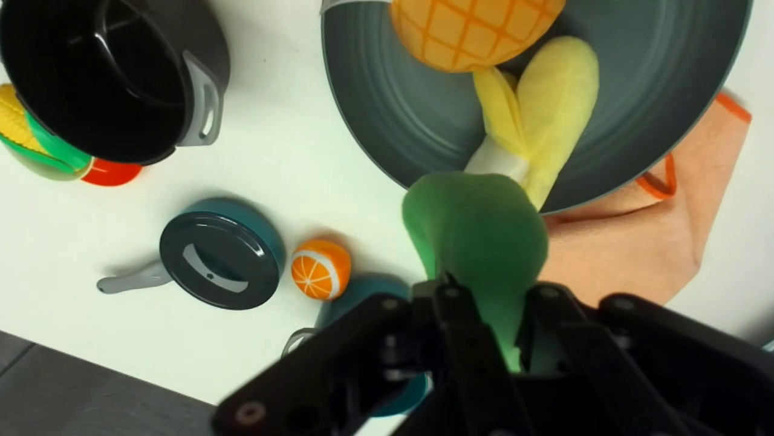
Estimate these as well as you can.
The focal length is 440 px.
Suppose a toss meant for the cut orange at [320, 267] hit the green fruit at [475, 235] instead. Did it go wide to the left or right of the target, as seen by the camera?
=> Right.
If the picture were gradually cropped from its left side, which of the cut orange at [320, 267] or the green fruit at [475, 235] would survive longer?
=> The green fruit.
